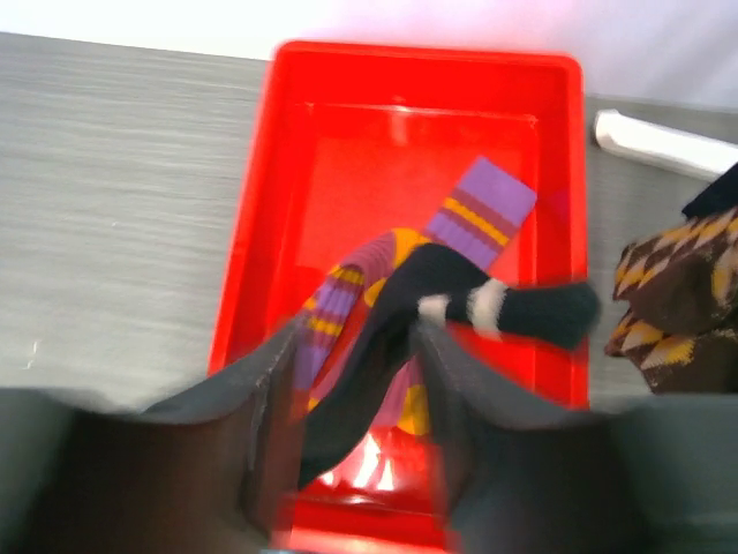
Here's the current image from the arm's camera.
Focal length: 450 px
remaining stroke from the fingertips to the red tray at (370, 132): 0.35 meters
